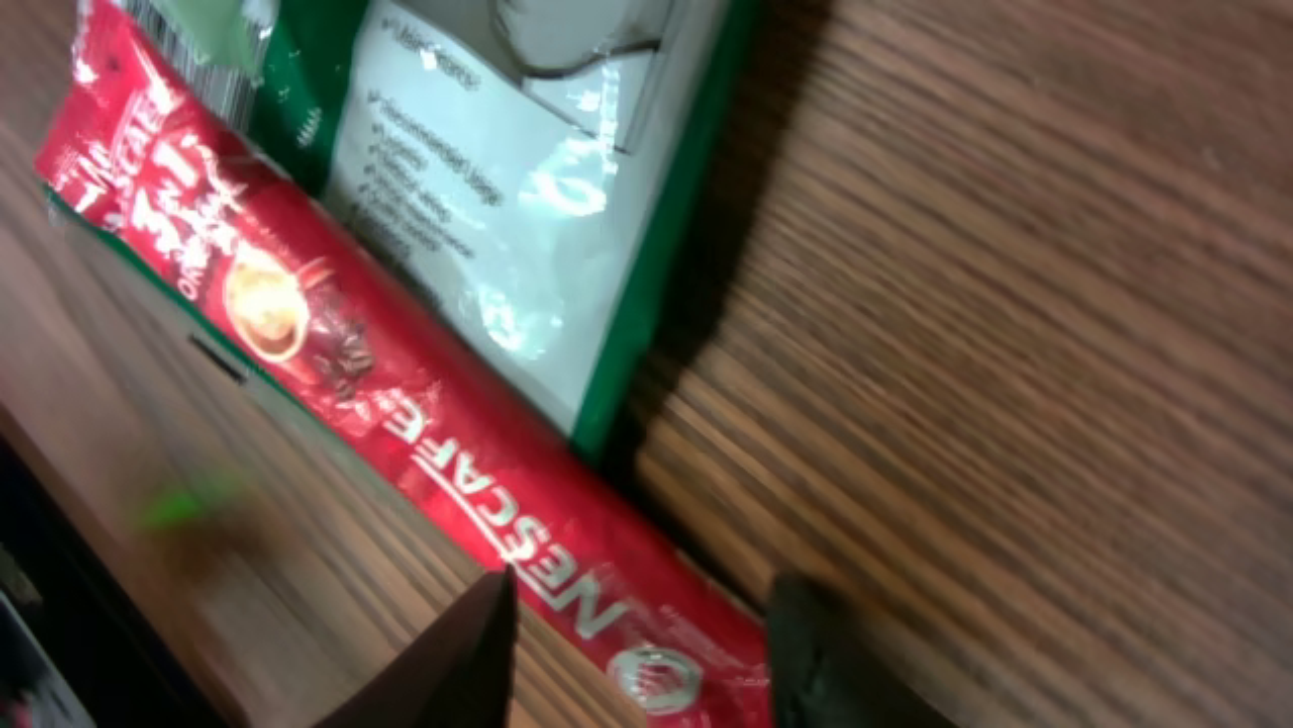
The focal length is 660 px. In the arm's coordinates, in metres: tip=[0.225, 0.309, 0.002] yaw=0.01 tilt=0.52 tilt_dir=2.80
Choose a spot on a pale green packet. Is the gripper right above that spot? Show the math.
Pale green packet: at (491, 128)
Spot straight below the gripper: (638, 603)
Gap right in the picture ≈ -0.021 m
Gap up in the picture ≈ 0.065 m
Picture right, in the arm's axes = (cos(yaw), sin(yaw)) = (cos(0.01), sin(0.01)) = (1.000, 0.010)
Picture up, in the arm's axes = (-sin(yaw), cos(yaw)) = (-0.010, 1.000)
Move = gap right · picture right + gap up · picture up = -0.021 · (1.000, 0.010) + 0.065 · (-0.010, 1.000) = (-0.022, 0.065) m
Goal = tip + move = (0.225, 0.309) + (-0.022, 0.065) = (0.203, 0.374) m
Distance to move = √((-0.022)² + 0.065²) = 0.069 m
Lined up (within 0.02 m)? 0.069 ≥ 0.02, so no
